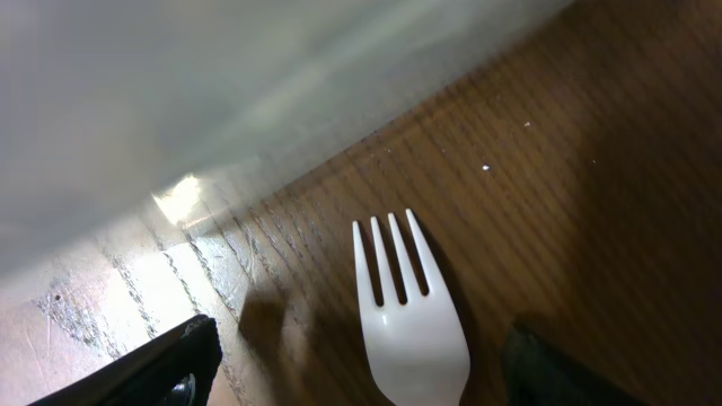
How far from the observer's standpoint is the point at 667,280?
101mm

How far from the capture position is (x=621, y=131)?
0.100 meters

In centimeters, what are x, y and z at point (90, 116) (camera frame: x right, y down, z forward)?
(-7.9, -2.5, 10.7)

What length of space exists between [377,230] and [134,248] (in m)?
0.073

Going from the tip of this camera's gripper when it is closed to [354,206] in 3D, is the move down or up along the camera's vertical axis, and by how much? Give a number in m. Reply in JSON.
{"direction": "up", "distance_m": 0.033}

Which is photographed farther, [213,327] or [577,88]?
[577,88]

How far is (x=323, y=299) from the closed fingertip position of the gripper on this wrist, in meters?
0.016

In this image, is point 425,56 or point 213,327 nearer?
point 213,327

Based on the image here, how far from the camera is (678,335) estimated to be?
0.101 metres

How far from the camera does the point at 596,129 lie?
0.101 meters

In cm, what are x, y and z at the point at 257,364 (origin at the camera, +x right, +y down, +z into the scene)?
(-3.0, 4.8, 10.8)

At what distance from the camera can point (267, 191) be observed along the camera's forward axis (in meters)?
0.106

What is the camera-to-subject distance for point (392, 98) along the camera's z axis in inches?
4.08

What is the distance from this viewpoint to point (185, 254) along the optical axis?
0.355ft

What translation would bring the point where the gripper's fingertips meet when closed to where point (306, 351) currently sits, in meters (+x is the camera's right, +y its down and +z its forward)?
(-0.015, 0.009, 0.012)

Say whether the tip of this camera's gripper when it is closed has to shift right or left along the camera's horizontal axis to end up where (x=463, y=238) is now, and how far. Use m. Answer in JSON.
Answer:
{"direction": "right", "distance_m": 0.030}

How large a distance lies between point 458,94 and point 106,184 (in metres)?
0.106

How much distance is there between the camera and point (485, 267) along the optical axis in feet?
0.340

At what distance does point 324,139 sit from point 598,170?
0.253ft

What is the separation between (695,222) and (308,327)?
0.368 feet

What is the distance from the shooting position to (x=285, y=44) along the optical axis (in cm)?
10.4

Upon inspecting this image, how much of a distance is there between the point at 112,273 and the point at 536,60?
0.454 feet

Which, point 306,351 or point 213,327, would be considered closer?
point 213,327

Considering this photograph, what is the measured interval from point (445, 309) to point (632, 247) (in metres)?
0.055

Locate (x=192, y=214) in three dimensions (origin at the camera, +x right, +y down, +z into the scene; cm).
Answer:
(-4.9, 0.4, 10.8)
